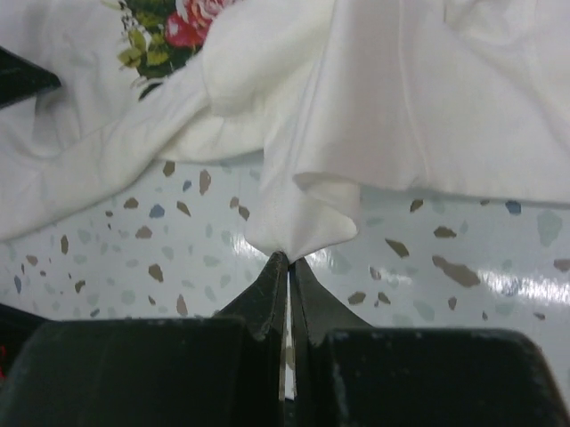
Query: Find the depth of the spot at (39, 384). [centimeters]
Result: 3.0 cm
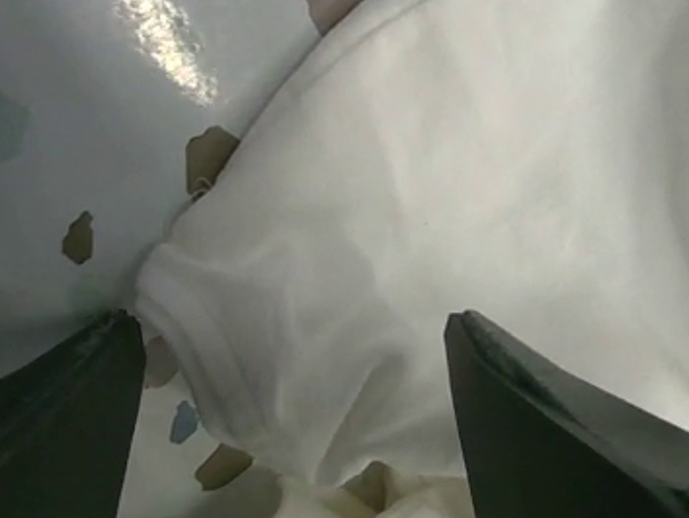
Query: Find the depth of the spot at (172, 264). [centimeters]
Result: 14.6 cm
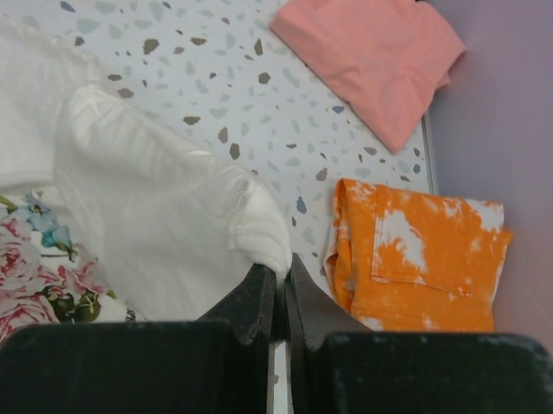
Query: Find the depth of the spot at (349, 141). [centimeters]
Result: 50.5 cm
